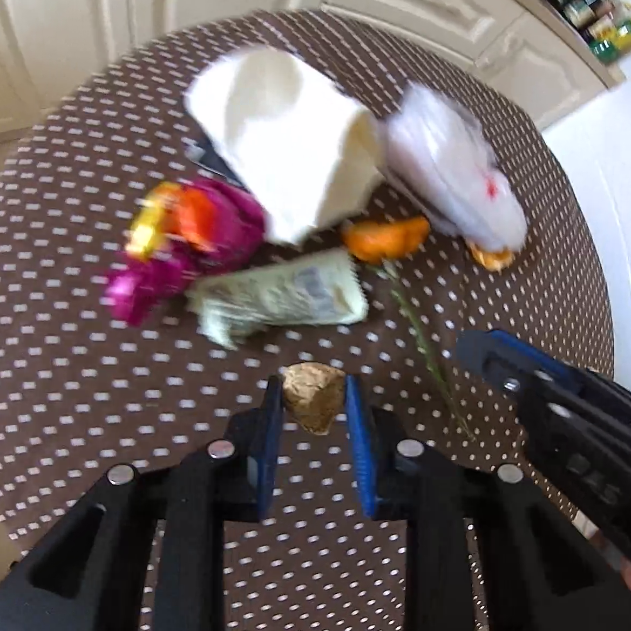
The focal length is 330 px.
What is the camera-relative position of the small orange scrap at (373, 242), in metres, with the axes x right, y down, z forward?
(0.029, -0.027, 0.152)

